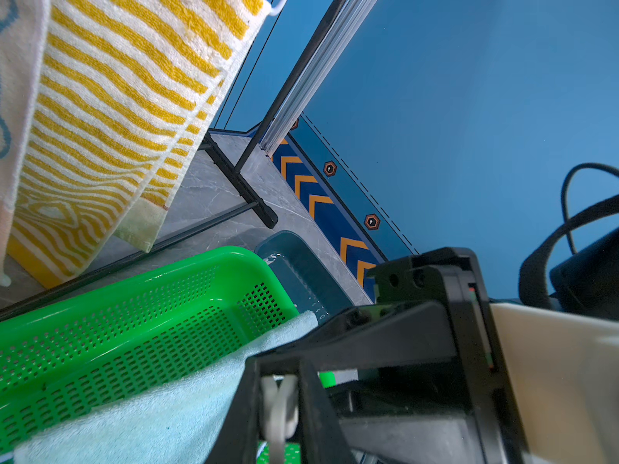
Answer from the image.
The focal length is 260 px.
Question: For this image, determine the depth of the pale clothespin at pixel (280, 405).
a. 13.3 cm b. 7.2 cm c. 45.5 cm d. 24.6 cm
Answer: b

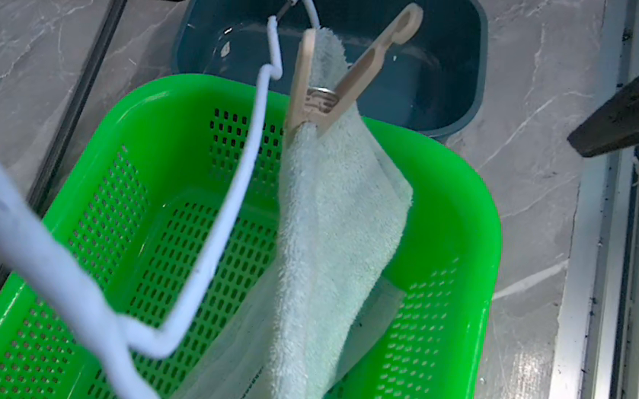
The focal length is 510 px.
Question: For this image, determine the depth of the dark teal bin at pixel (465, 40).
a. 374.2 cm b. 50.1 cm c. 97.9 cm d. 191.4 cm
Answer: b

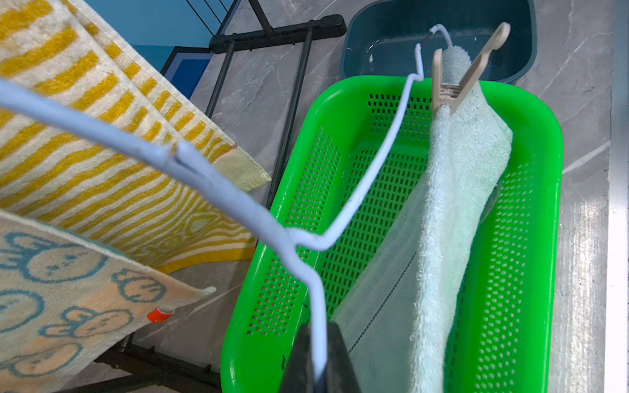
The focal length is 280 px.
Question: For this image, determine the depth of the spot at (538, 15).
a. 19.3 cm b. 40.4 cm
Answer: b

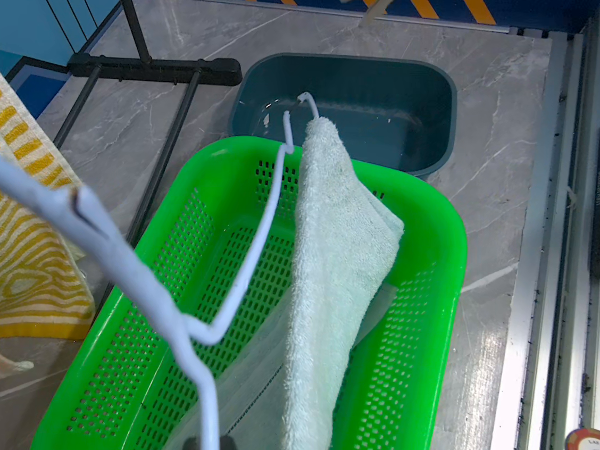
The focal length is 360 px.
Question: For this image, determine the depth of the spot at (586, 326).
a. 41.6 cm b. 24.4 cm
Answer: a

